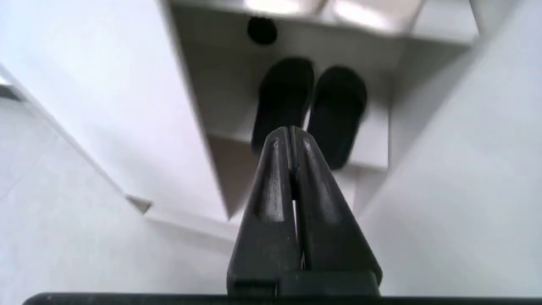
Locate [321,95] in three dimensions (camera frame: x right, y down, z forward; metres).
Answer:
(0.085, -0.091, 0.447)

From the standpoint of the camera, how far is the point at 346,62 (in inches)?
19.20

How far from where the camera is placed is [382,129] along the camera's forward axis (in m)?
0.444

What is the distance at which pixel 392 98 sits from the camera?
45.9cm

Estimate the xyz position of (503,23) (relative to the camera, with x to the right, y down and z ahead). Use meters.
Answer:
(0.197, -0.108, 0.230)

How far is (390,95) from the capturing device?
46.5 centimetres

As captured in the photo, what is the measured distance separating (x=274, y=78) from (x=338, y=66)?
0.377 feet

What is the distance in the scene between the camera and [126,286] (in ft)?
2.125

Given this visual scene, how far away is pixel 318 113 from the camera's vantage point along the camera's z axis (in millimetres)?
434

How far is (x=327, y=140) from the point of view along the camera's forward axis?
1.368ft

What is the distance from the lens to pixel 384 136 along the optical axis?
1.441 feet

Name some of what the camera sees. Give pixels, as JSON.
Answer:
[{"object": "open door", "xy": [474, 195]}]
